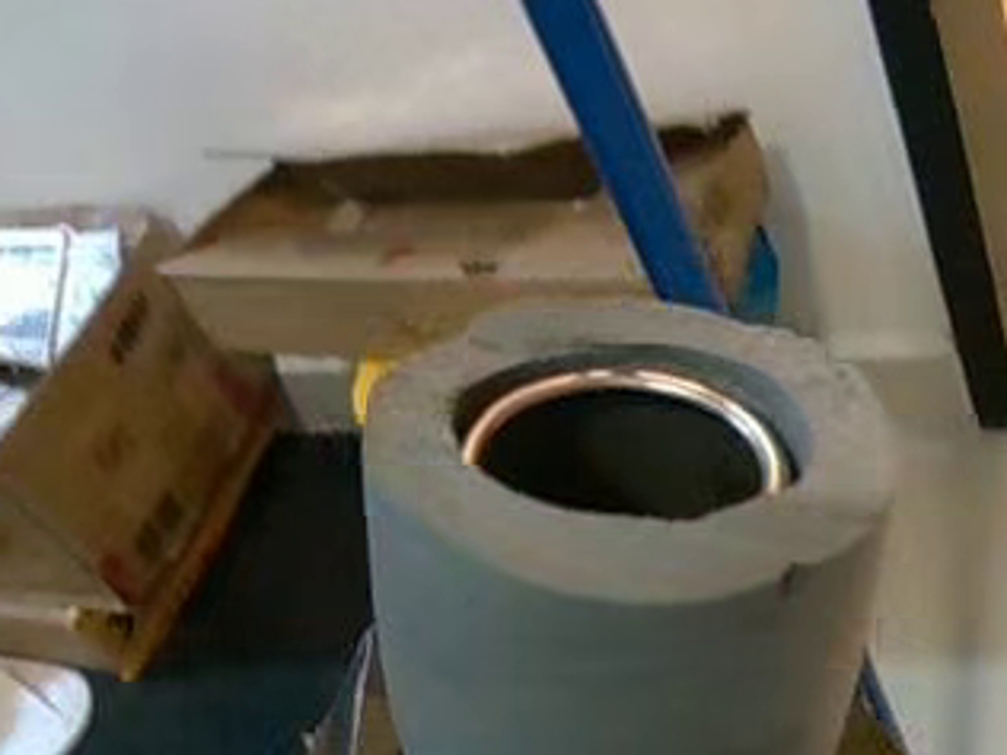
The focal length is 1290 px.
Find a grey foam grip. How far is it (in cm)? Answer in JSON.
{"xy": [619, 689], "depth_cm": 5.9}
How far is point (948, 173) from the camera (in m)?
0.827
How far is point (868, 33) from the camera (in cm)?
78.0
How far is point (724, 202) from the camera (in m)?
0.779
